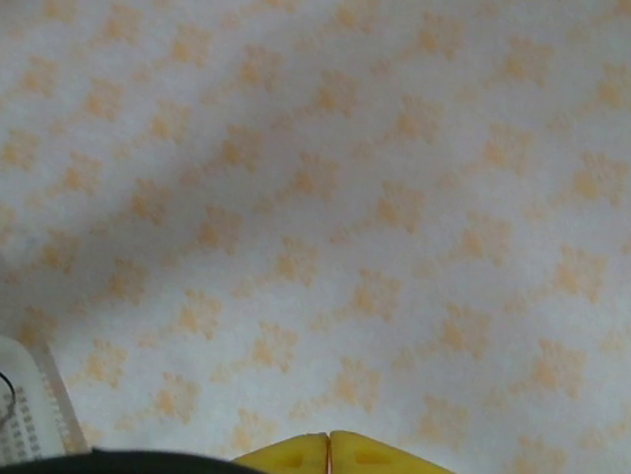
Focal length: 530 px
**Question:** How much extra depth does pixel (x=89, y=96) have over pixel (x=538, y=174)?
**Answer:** 12.1 centimeters

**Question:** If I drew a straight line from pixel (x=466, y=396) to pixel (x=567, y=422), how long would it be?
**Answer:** 9.6 centimeters

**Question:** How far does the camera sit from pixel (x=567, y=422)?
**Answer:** 48.3 centimeters

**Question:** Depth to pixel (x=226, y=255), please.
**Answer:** 58.0 centimeters

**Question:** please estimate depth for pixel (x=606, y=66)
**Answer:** 52.2 centimeters

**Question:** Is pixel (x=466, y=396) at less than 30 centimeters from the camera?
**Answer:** no

